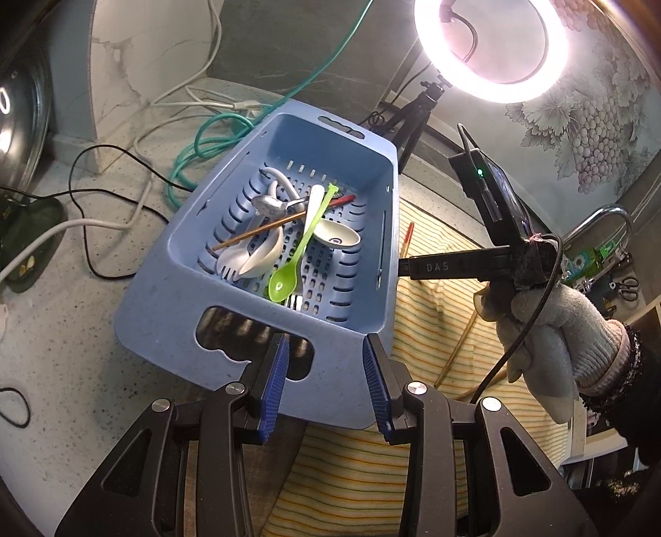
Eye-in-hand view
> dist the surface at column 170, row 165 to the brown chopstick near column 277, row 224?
195 millimeters.
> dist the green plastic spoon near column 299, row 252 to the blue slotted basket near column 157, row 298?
146 millimeters.
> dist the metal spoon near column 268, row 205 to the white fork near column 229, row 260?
68 millimeters.
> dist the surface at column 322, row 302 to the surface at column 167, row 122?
402 millimeters.
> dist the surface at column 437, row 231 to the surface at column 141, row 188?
418 millimeters.
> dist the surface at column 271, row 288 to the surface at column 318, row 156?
211 millimeters.
